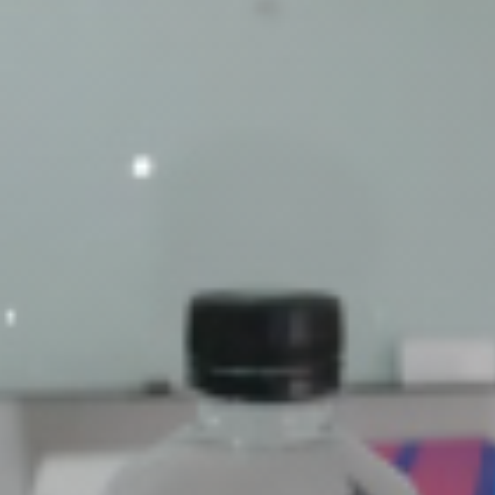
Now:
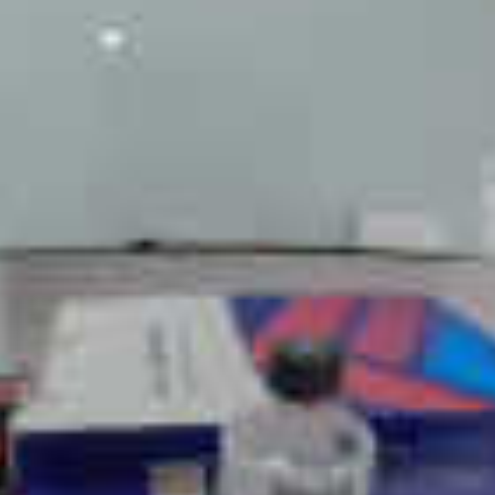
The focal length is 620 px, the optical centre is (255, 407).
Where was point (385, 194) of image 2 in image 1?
[427, 318]
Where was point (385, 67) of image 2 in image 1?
[418, 171]
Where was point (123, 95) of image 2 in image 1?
[129, 217]
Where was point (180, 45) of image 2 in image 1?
[189, 158]
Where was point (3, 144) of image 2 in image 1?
out of view
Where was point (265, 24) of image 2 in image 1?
[282, 130]
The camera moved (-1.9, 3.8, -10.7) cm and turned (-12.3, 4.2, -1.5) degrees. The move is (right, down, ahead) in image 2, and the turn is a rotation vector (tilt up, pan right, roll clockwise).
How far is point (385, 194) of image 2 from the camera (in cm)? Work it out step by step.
Match in image 1: (427, 318)
Lens distortion: too large to triangulate
Estimated depth ≈ 83.8 cm
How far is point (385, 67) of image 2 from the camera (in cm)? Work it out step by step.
Match in image 1: (418, 171)
Lens distortion: too large to triangulate
Estimated depth ≈ 77.5 cm
